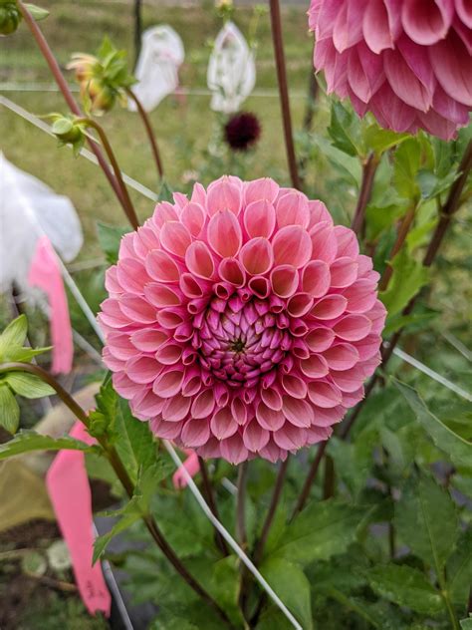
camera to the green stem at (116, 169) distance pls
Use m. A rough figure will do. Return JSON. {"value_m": 0.46}
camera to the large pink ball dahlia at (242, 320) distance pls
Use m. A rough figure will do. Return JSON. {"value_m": 0.39}
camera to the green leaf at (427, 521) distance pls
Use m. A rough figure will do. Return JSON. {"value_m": 0.50}
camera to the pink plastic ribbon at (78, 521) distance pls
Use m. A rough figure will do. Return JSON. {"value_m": 0.51}
